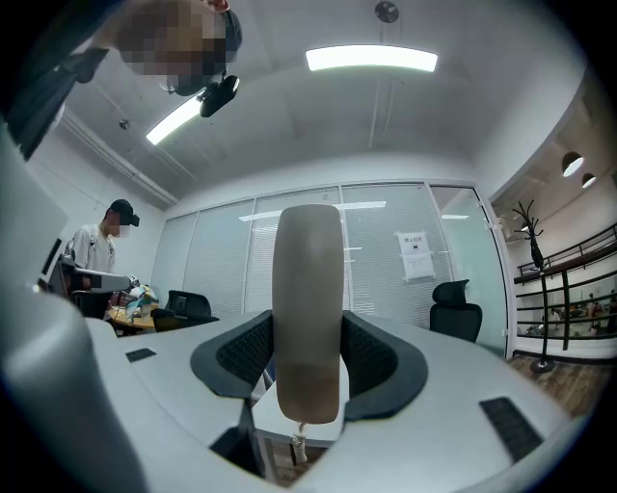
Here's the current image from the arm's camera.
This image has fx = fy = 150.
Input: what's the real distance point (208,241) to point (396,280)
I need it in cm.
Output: ~226.8cm
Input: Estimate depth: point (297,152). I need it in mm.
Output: Around 1968mm.
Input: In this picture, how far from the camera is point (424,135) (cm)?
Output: Its depth is about 168.9cm.
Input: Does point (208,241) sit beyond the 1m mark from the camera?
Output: Yes
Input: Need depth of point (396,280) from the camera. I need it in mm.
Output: Maybe 1203mm.
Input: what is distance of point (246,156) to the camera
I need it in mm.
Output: Roughly 2194mm from the viewpoint.
